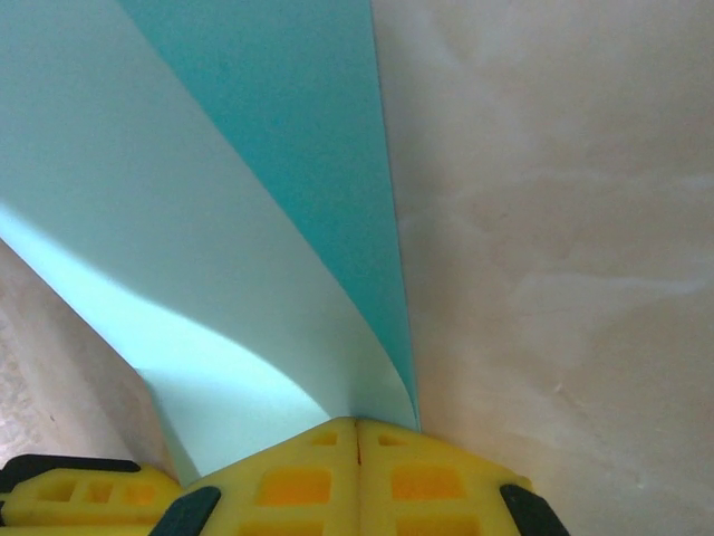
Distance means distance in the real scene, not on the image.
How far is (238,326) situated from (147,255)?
3.2cm

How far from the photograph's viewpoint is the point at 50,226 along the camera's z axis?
13.6cm

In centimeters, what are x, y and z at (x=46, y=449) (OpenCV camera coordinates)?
(-16.7, 9.5, 23.3)

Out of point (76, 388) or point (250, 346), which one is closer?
point (250, 346)

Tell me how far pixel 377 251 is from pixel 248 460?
0.040 m

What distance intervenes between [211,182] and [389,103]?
41mm

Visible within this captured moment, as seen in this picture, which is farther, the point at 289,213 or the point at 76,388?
the point at 76,388

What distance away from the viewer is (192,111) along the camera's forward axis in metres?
0.081

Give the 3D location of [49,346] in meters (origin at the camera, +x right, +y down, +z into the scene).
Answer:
(-0.124, 0.030, 0.175)

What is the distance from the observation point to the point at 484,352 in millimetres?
64

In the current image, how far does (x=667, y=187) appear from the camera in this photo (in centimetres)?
4.6

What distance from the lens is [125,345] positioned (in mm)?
131

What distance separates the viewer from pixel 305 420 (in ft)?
0.311

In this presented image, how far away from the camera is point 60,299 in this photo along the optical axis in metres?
0.152

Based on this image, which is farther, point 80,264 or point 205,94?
point 80,264

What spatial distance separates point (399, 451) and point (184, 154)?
69 millimetres

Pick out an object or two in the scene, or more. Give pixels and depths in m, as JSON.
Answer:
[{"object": "paper", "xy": [167, 245], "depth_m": 0.100}]

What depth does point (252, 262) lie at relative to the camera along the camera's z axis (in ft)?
0.281
